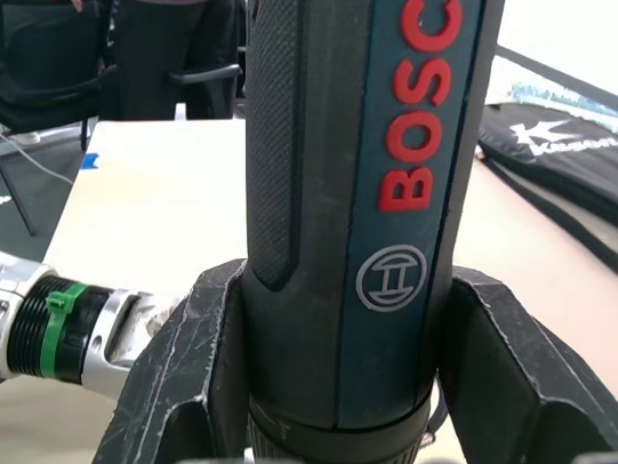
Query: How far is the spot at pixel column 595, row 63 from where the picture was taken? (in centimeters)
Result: 83.4 cm
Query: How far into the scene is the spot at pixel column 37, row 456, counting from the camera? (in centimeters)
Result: 26.9 cm
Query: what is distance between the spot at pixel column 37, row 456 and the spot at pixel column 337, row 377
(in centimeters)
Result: 28.0 cm
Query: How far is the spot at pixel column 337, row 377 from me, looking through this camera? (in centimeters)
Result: 7.4 cm
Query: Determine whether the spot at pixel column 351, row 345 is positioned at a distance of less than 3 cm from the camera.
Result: Nope
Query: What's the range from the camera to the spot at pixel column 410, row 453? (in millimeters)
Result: 87 mm
